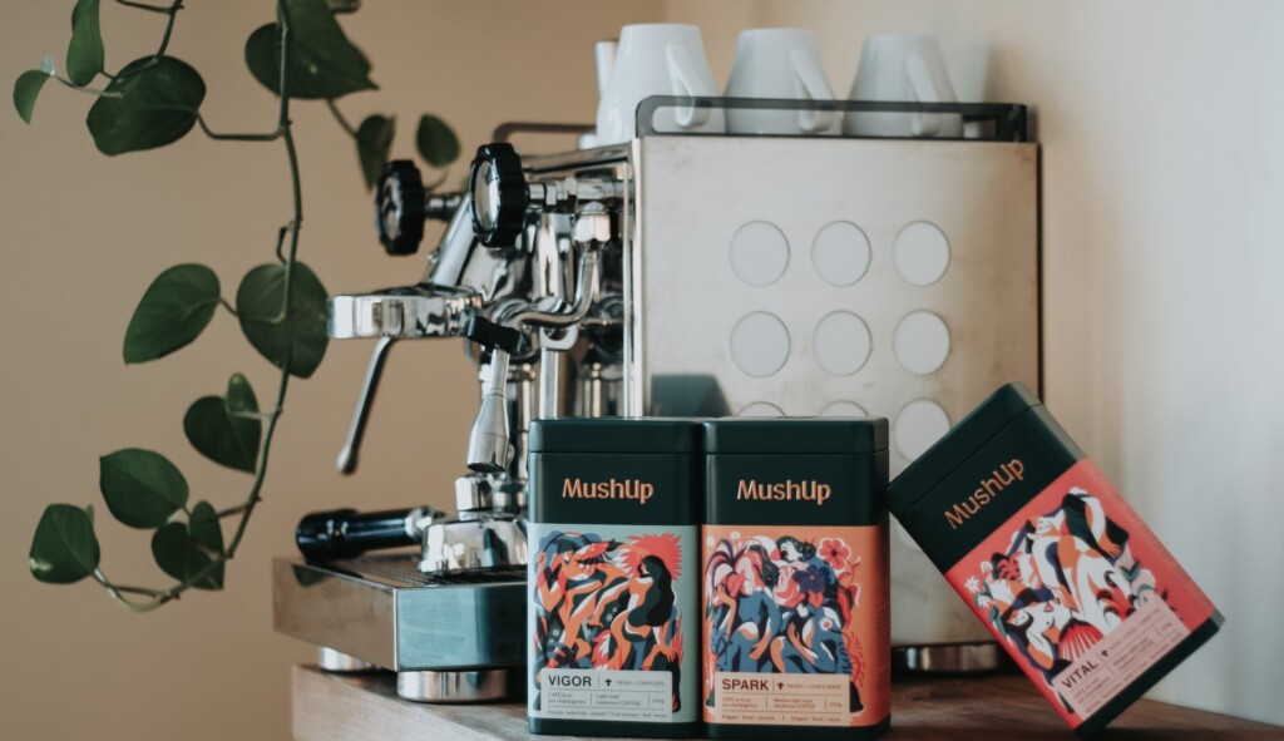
> Find the distance between the tilted coffee tin at (1051, 559) and the drip tray at (404, 613). Measure in m.
About 0.35 meters apart.
> What depth does the camera see the tin lid at (796, 435) at in m?
It's about 1.12 meters away.
> what is distance between the tin lid at (796, 435) and the white ceramic cup at (656, 75)
Measure in m.
approx 0.33 meters
> What depth does the camera see the drip tray at in m?
1.25 meters from the camera.
> Seen from the camera, which is farther off, the white ceramic cup at (656, 75) or the tilted coffee tin at (1051, 559)?
I'd go with the white ceramic cup.
> distance camera the spot at (1279, 139)
Measure in m.
The camera is 1.16 meters from the spot at (1279, 139).
> The espresso machine: more than 1.8 meters from the lens or not? Yes or no?
no
> Give me the depth of the spot at (988, 357). Measure in m.
1.31 meters or so.
